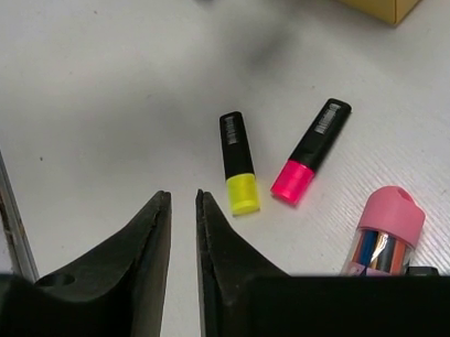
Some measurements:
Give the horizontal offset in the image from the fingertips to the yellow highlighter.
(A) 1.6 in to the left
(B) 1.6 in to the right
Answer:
B
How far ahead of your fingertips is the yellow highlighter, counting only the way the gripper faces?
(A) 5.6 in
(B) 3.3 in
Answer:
A
